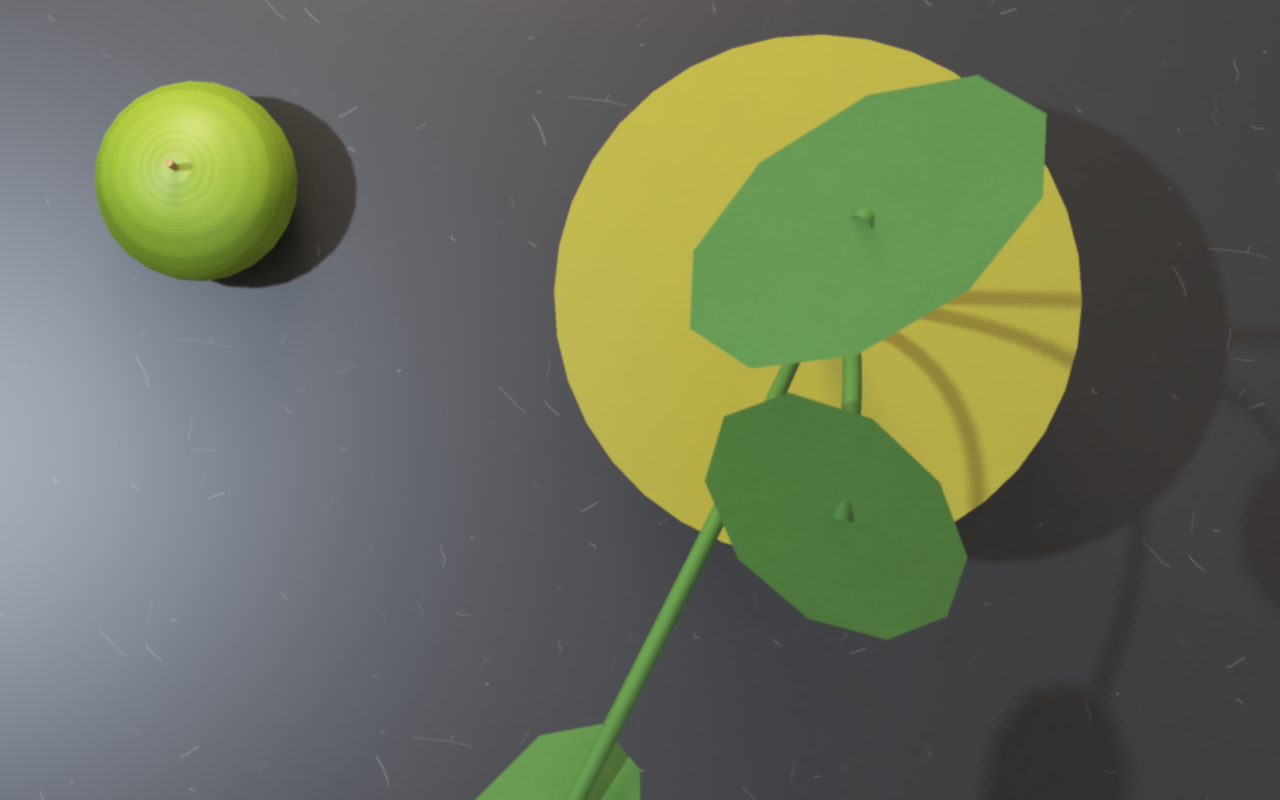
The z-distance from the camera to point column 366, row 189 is 73.8 cm.
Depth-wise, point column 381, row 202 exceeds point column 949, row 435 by 14.0 cm.
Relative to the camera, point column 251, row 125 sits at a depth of 69.0 cm.
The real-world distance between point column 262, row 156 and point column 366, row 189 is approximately 5.7 cm.
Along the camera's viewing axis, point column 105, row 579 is 73.3 cm out.
